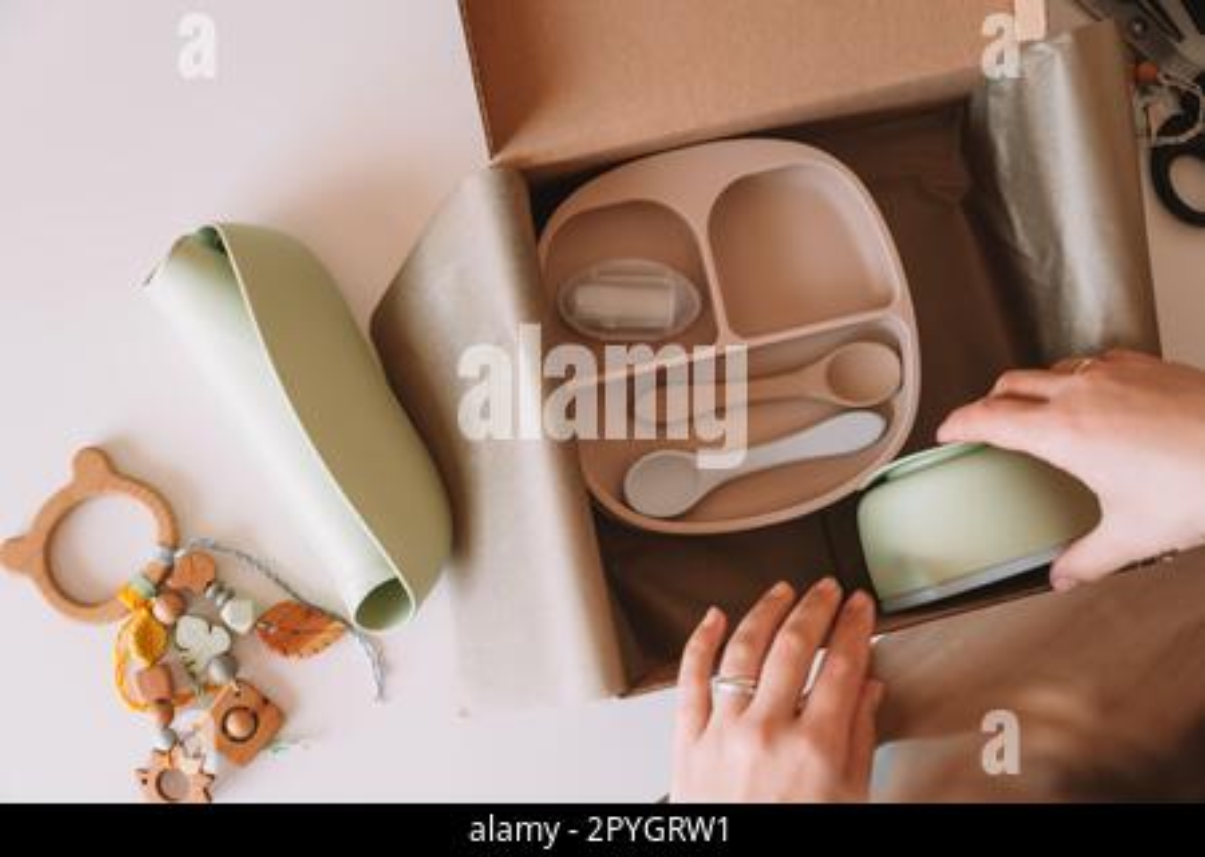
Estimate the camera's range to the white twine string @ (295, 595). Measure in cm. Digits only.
89.5
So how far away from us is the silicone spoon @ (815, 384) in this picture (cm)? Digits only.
84.4
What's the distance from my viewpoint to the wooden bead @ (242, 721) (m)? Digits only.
0.891
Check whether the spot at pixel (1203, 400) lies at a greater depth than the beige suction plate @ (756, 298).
no
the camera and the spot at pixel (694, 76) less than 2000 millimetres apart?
yes
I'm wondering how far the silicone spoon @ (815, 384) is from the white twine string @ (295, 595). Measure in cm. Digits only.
30.9
